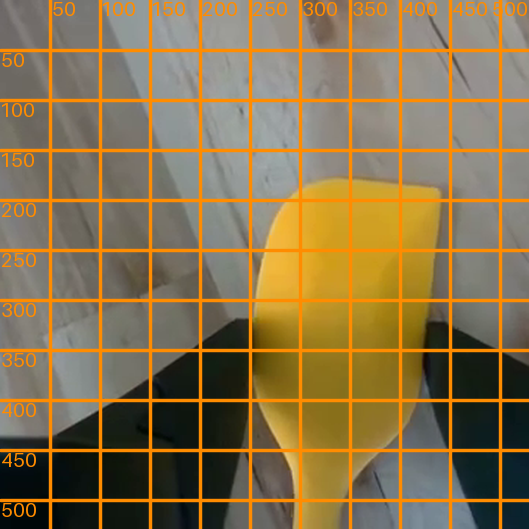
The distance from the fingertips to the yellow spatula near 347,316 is 0.7 inches.
